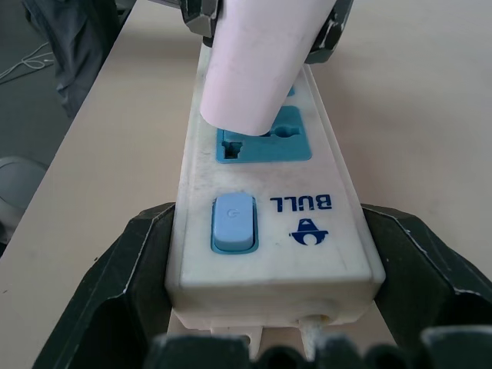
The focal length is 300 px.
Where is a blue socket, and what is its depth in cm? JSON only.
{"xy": [264, 141], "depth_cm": 10.5}
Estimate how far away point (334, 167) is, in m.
0.10
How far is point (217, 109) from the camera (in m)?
0.09
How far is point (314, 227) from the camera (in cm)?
8.2
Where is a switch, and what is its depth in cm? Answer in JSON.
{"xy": [233, 224], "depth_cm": 8.0}
